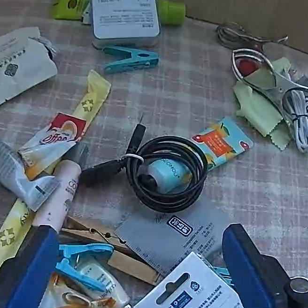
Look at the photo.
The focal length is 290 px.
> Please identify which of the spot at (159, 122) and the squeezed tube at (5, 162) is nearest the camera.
The squeezed tube at (5, 162).
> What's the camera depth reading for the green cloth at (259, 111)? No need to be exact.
About 26 centimeters.
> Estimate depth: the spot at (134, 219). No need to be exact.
About 20 centimeters.
